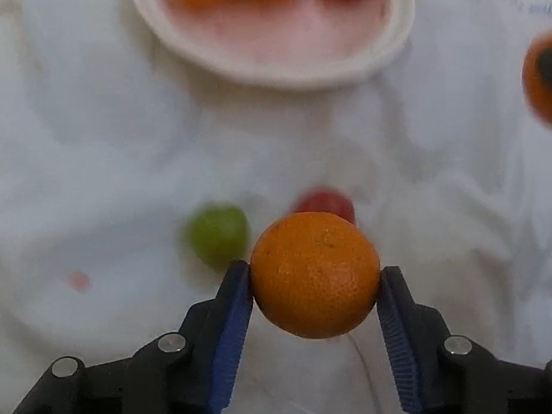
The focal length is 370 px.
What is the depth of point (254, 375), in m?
0.16
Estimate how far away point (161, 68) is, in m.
0.20
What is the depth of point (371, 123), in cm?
22.6
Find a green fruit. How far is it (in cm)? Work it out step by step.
Position in the image: (217, 233)
Edge pixels: (191, 252), (247, 218)
Size in pixels = √((247 − 191)² + (252 − 218)²) = 66 px
Real size ≈ 3.2 cm
Depth = focal length × real size / size in pixels = 370 × 3.2 / 66 = 17.9 cm
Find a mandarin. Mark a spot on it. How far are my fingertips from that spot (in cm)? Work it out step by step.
Where the fingertips would meet: pixel (313, 278), depth ≈ 13.1 cm
Mandarin: pixel (315, 275), depth ≈ 10.4 cm
Forward = object depth − fingertip depth = 10.4 − 13.1 = -2.7 cm
Right of the fingertips ≈ 0.1 cm
Down from the fingertips ≈ -0.8 cm
Distance = √(forward² + right² + down²) = √((-2.7)² + 0.1² + (-0.8)²) = 2.8 cm
